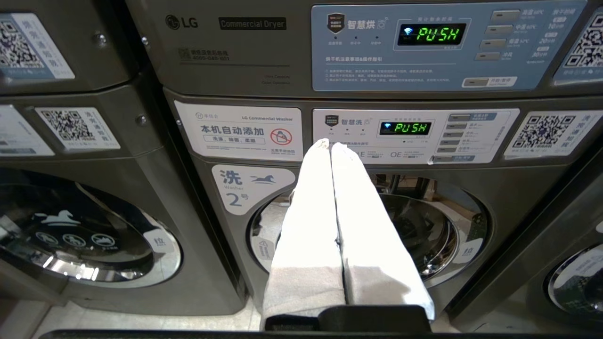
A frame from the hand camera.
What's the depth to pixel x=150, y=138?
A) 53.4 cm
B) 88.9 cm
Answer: A
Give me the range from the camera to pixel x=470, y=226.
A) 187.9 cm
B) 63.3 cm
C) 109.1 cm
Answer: B
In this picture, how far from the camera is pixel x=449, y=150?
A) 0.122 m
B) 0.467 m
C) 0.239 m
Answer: B
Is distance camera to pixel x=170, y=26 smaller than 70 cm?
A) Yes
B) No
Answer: A
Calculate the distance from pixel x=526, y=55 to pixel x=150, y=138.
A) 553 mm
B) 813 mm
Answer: A
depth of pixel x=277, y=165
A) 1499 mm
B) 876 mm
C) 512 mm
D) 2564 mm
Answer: C
